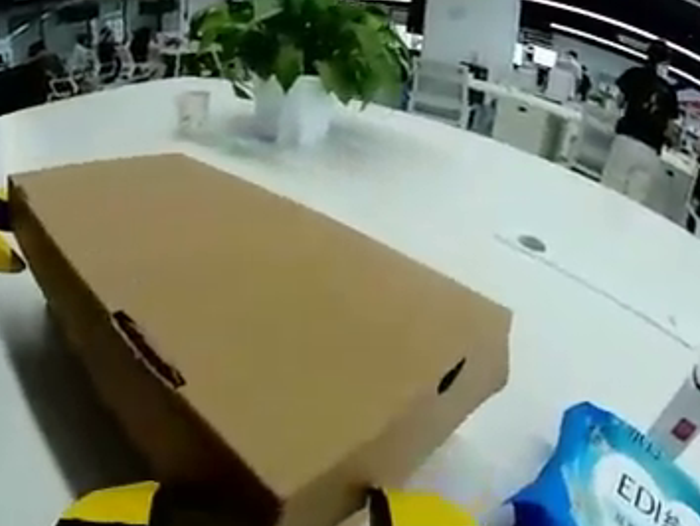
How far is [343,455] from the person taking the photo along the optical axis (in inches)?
3.87

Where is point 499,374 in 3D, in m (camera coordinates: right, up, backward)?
(0.072, -0.050, -0.183)

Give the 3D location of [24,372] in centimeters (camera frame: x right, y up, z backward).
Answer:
(-21.7, -7.3, -21.3)

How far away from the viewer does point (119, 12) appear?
185.89 inches

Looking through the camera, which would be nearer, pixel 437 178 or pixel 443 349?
pixel 443 349

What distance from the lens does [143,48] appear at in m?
4.52

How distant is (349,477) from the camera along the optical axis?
0.337ft

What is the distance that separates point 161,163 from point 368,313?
206 millimetres

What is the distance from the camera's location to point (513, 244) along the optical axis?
0.49 metres

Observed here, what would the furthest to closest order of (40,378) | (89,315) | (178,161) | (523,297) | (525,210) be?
(525,210) → (523,297) → (178,161) → (40,378) → (89,315)

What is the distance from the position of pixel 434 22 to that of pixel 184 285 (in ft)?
19.04

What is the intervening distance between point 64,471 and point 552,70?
5.68m

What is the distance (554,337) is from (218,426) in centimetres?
32.8

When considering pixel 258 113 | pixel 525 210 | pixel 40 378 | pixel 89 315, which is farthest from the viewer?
pixel 258 113

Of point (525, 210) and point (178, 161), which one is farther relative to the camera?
point (525, 210)

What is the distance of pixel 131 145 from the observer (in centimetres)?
66.5

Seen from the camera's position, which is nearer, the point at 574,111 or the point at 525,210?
the point at 525,210

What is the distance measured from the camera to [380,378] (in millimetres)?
128

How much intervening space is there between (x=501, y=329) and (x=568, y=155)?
10.333ft

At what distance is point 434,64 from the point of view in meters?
3.06

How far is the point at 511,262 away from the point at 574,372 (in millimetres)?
170

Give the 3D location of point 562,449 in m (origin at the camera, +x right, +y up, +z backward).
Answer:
(0.118, -0.094, -0.188)

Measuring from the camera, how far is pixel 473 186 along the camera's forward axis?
655 mm
